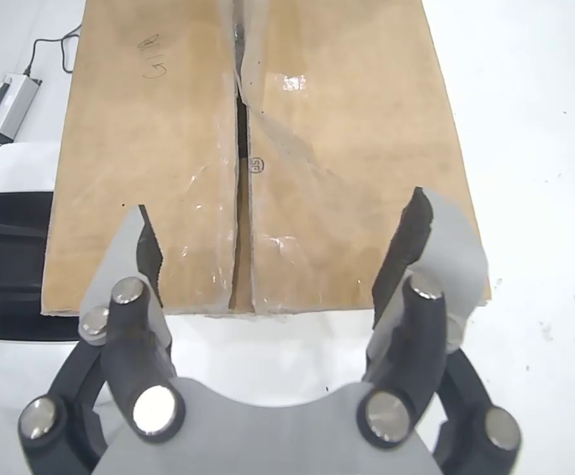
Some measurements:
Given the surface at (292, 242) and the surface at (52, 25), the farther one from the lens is the surface at (52, 25).
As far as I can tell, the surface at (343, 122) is 17.0 centimetres from the camera.
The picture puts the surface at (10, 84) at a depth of 100.8 centimetres.
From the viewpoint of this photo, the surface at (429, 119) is 16.9 centimetres away.
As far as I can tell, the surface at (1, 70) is 107.8 centimetres from the camera.
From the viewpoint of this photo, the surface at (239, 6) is 18.5 centimetres away.
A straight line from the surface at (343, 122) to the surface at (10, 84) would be 144.7 centimetres long.
